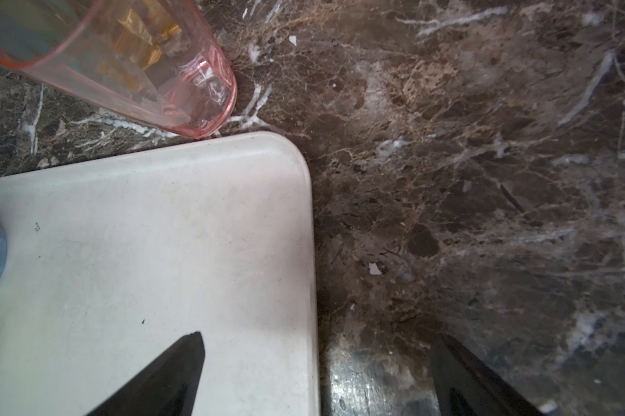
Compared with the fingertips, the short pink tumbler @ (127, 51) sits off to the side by 8.1 centimetres left.
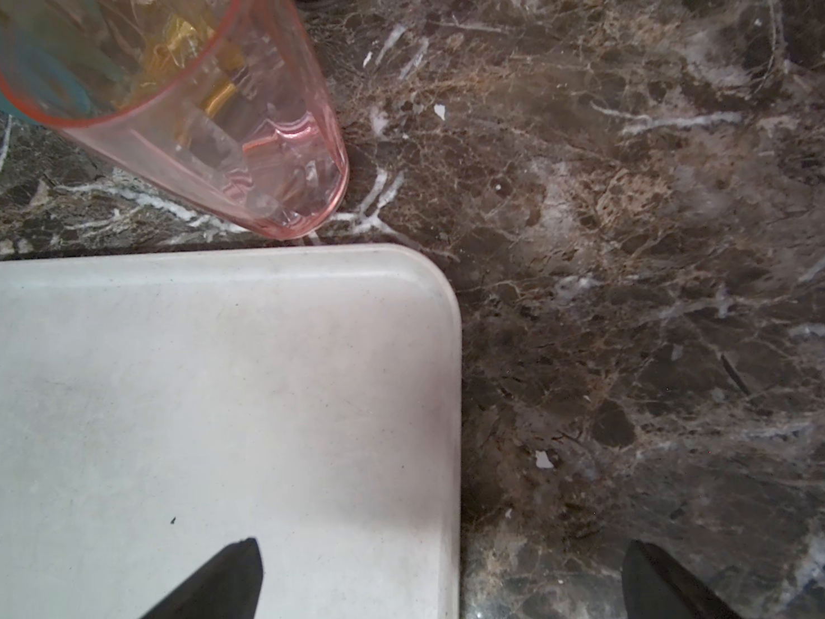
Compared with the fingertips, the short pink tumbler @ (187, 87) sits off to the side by 6.3 centimetres left.
